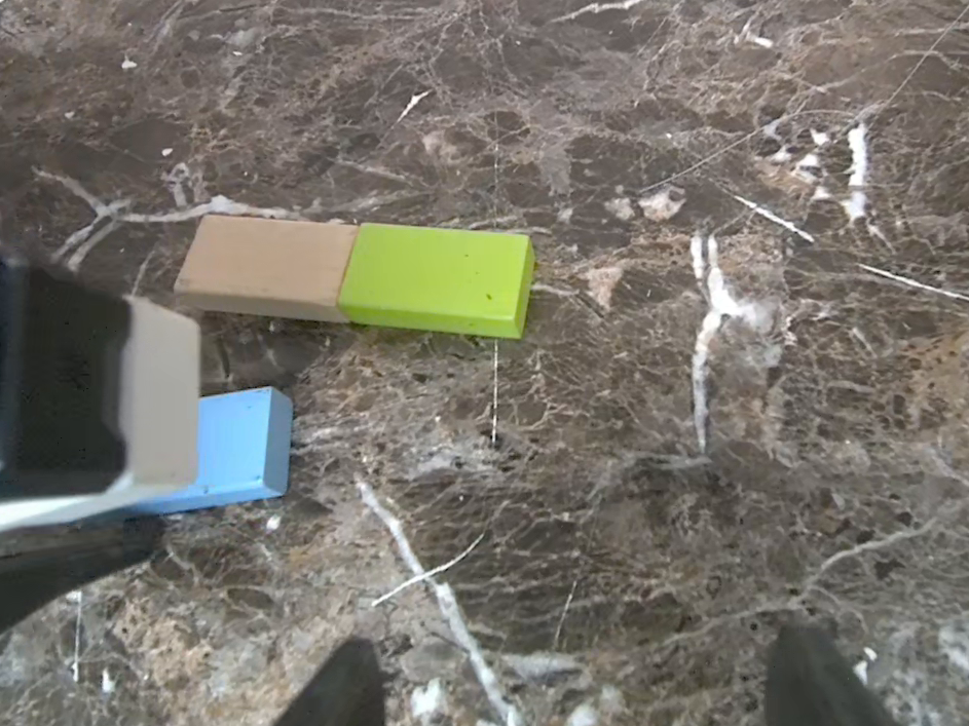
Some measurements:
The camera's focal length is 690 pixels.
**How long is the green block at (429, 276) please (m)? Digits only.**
0.062

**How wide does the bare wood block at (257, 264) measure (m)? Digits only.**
0.032

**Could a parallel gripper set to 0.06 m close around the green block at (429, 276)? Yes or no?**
Yes.

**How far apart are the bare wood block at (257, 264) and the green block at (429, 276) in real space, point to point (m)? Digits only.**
0.061

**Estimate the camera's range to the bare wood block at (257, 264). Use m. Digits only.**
0.235

